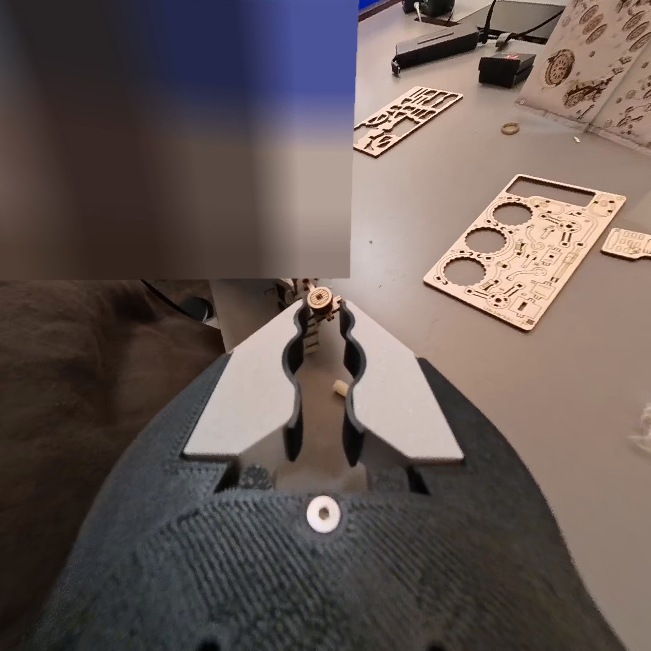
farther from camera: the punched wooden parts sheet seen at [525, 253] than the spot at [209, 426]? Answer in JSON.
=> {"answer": true}
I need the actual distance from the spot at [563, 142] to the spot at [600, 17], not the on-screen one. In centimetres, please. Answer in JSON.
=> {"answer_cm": 9.8}
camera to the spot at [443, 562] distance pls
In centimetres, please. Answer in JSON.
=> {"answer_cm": 4.4}
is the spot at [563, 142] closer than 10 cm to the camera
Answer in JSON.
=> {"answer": false}
